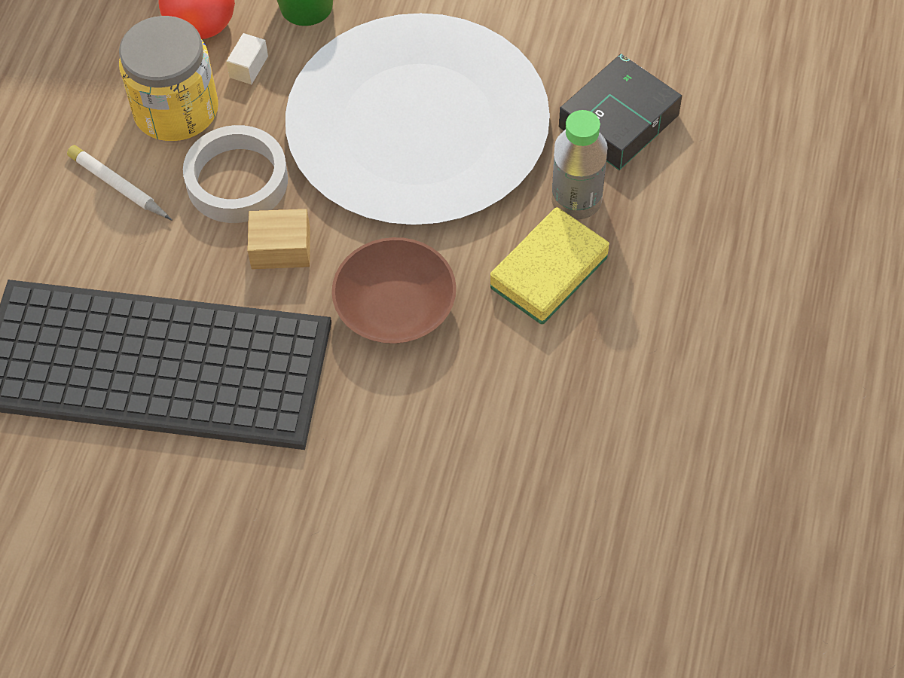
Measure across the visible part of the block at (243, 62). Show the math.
True size ≈ 4.7 cm
Edge pixels: (235, 79), (258, 38)
Size in pixels = sqrt((258 - 235)^2 + (79 - 38)^2) = 47 px
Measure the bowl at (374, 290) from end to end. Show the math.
True size ≈ 11.1 cm
Edge pixels: (331, 290), (455, 290)
Size in pixels = 455 - 331 = 124 px
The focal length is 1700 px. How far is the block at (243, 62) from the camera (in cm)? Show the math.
Depth = focal length * true size / size in pixels = 1700 * 4.7 / 47 = 170.0 cm
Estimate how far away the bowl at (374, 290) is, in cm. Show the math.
Depth = focal length * true size / size in pixels = 1700 * 11.1 / 124 = 152.2 cm
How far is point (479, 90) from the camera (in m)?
1.670
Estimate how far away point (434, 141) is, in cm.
163.9
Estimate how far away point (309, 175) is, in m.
1.605
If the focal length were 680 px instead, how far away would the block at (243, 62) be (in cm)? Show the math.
Depth = focal length * true size / size in pixels = 680 * 4.7 / 47 = 68.0 cm
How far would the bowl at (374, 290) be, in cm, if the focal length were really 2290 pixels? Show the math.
Depth = focal length * true size / size in pixels = 2290 * 11.1 / 124 = 205.0 cm
